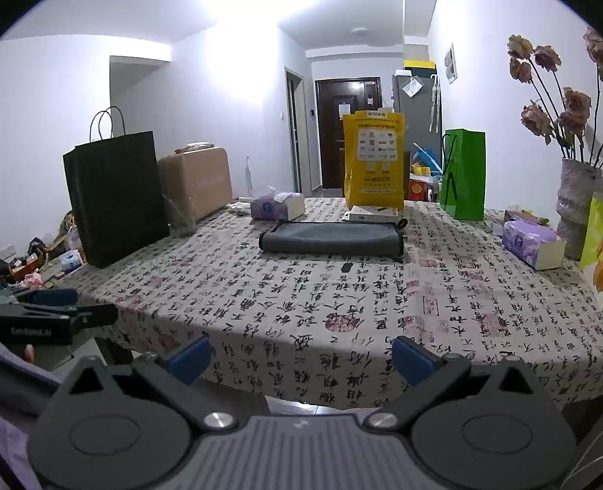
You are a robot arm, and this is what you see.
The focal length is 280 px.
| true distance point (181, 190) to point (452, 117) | 263 centimeters |
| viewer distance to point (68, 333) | 13 centimeters |
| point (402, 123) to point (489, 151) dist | 104 centimeters |
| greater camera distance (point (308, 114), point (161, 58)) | point (308, 114) |
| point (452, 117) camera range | 217 centimeters |
